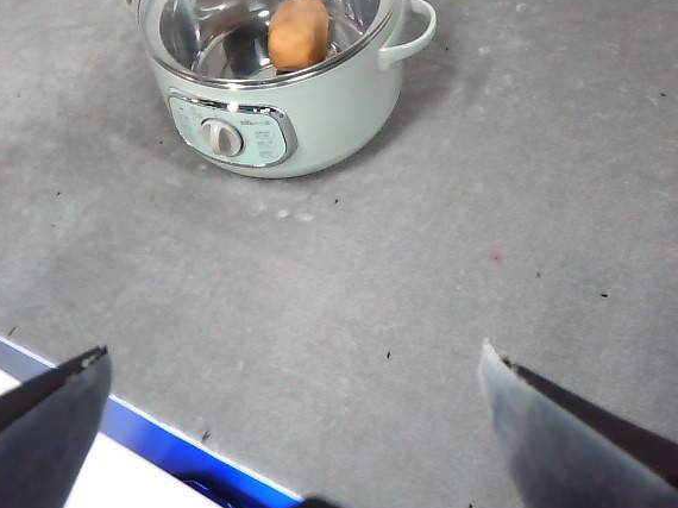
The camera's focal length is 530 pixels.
Measured along the approach axis, the fingertips are short of the potato located at (x=297, y=31) by 43.6 centimeters.
Centering the claw on the potato located at (x=297, y=31) means moving it 0.7 centimeters left and 8.8 centimeters up.
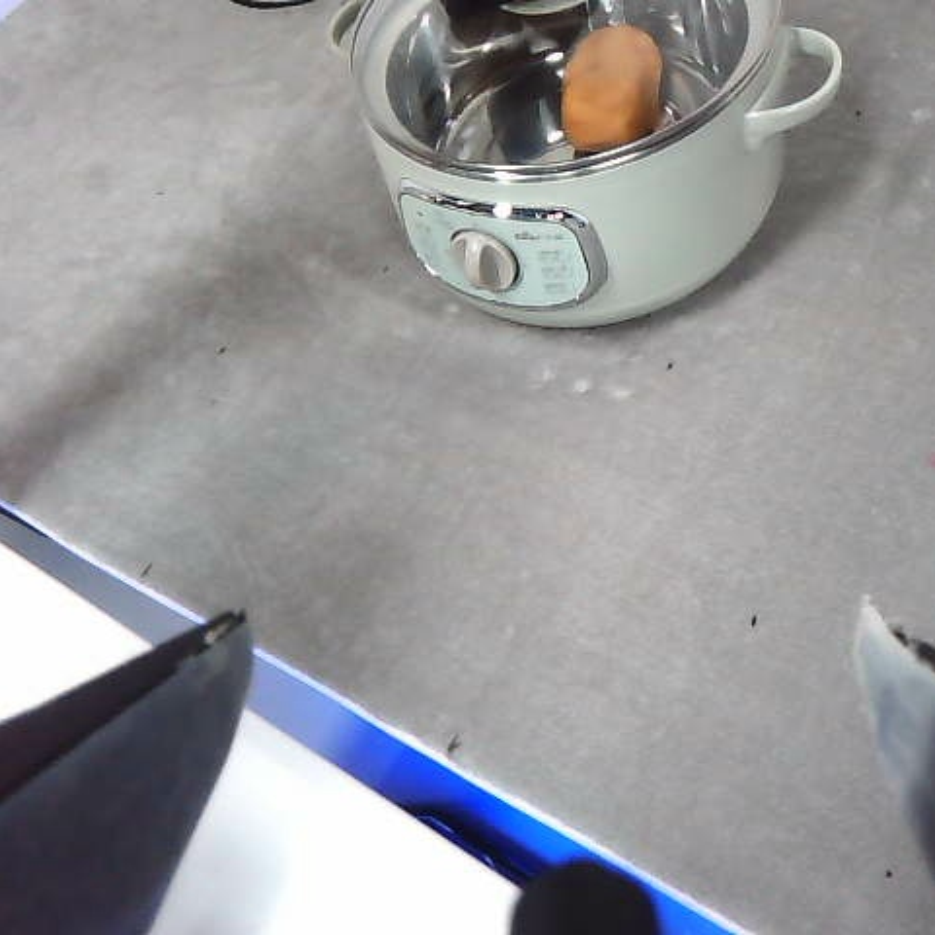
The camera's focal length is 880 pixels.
Measured along the approach axis, the fingertips are short of the orange-brown potato located at (x=614, y=88) by 43.6 centimeters.
Centering the claw on the orange-brown potato located at (x=614, y=88) means moving it 2.5 centimeters right and 9.1 centimeters up.
